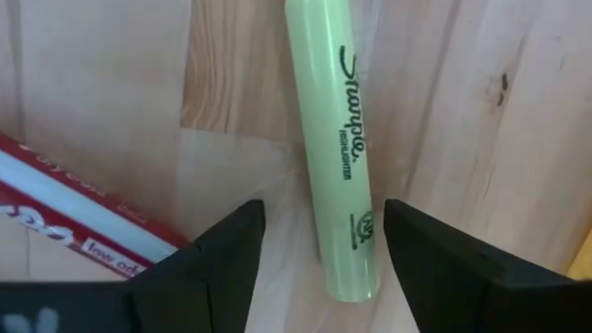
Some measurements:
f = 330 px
Sweeping across the picture rightward, which of the red-and-white marker at (x=59, y=208) or the lime highlighter at (x=330, y=142) gets touched first? the red-and-white marker
If I stand where the camera is, which way do I move my hand to go from the red-and-white marker at (x=59, y=208) to the lime highlighter at (x=330, y=142), left or right? right
If you scatter-plot the objects' pixel coordinates on matplotlib's default y-up axes without inverting them, which of the red-and-white marker at (x=59, y=208) or the lime highlighter at (x=330, y=142) is plotted higher? the red-and-white marker
